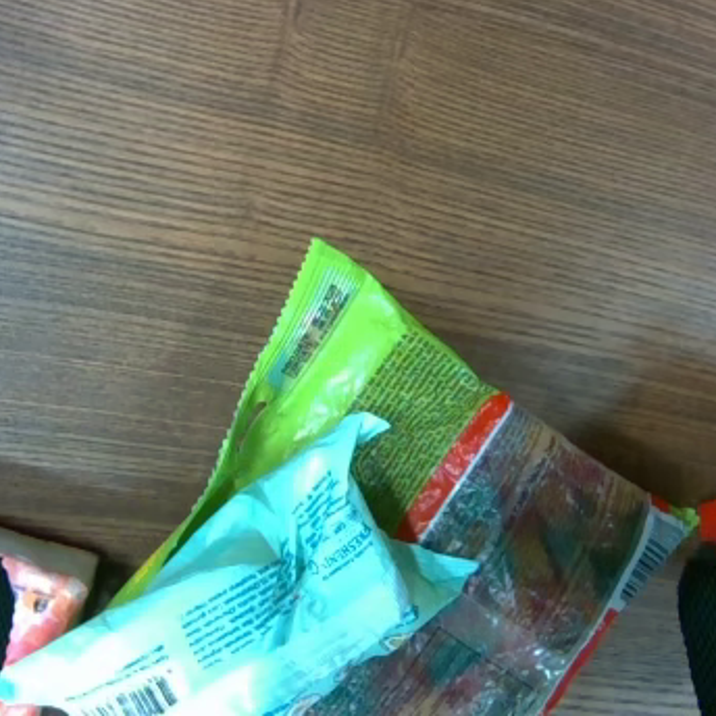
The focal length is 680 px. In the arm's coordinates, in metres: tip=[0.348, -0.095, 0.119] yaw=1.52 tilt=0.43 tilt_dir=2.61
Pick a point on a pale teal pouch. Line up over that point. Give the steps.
Pale teal pouch: at (290, 594)
Going straight down, the gripper lands at: (265, 421)
Error right in the picture: about 0.003 m
Error up in the picture: about -0.039 m
Picture right, in the arm's axes = (cos(yaw), sin(yaw)) = (cos(1.52), sin(1.52)) = (0.051, 0.999)
Picture up, in the arm's axes = (-sin(yaw), cos(yaw)) = (-0.999, 0.051)
Move = error right * picture right + error up * picture up = 0.003 * (0.051, 0.999) + (-0.039) * (-0.999, 0.051) = (0.039, 0.001) m
Goal = tip + move = (0.348, -0.095) + (0.039, 0.001) = (0.387, -0.094) m
Length of the move = sqrt(0.039^2 + 0.001^2) = 0.039 m
Already lined up (within 0.02 m)? 0.039 >= 0.02, so no
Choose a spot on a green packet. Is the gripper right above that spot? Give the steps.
Green packet: at (483, 488)
Going straight down, the gripper lands at: (265, 421)
Error right in the picture: about 0.070 m
Error up in the picture: about -0.022 m
Picture right, in the arm's axes = (cos(yaw), sin(yaw)) = (cos(1.52), sin(1.52)) = (0.051, 0.999)
Picture up, in the arm's axes = (-sin(yaw), cos(yaw)) = (-0.999, 0.051)
Move = error right * picture right + error up * picture up = 0.070 * (0.051, 0.999) + (-0.022) * (-0.999, 0.051) = (0.026, 0.069) m
Goal = tip + move = (0.348, -0.095) + (0.026, 0.069) = (0.374, -0.026) m
Length of the move = sqrt(0.026^2 + 0.069^2) = 0.074 m
Lined up (within 0.02 m)? 0.074 >= 0.02, so no
